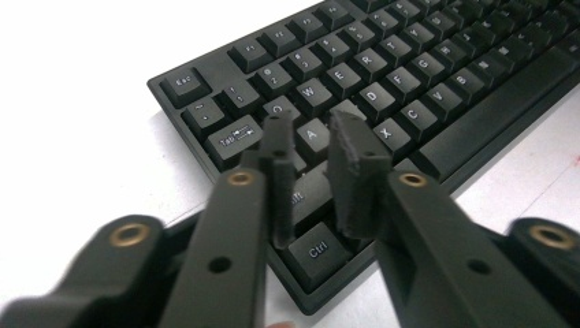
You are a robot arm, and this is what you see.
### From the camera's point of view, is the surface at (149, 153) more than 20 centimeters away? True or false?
False

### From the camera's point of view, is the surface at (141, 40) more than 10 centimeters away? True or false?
True

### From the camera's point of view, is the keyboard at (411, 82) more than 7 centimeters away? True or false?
True

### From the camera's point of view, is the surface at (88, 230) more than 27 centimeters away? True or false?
False

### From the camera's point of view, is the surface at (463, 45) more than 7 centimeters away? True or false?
True

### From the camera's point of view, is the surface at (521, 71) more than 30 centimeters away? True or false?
False

